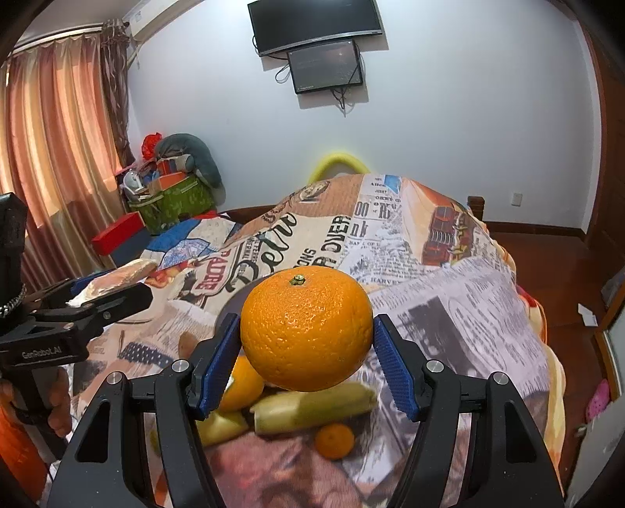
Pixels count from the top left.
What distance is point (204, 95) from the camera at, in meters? Point (204, 95) sits about 1.321 meters away.
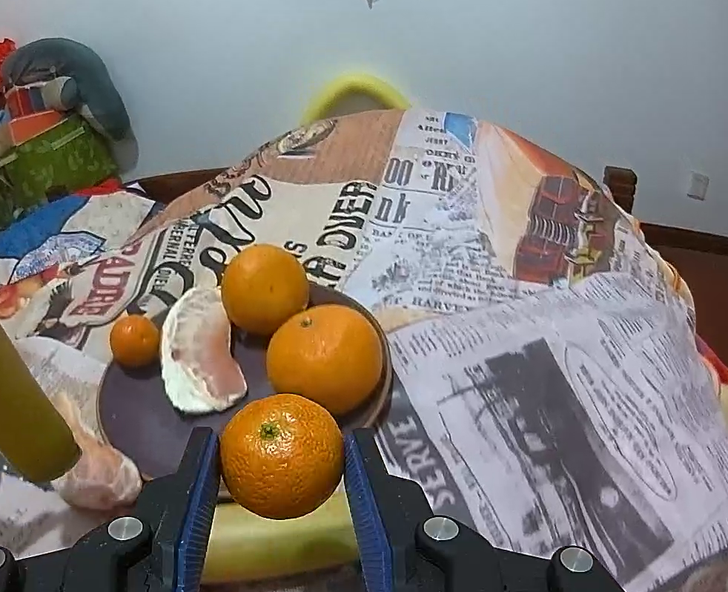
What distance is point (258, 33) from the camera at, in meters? Point (258, 33) sits about 1.305 meters away.
